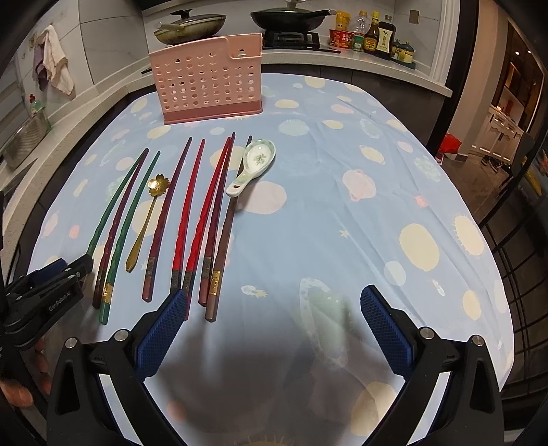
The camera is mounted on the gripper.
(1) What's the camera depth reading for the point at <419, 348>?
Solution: Around 2.3 inches.
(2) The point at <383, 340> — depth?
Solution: Around 3.1 inches.
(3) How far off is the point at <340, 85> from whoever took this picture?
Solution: Around 16.6 inches.
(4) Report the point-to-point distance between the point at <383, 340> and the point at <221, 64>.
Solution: Around 14.6 inches.
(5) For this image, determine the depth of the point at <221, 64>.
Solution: Around 9.6 inches.
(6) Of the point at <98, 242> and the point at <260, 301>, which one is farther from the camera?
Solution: The point at <98, 242>.
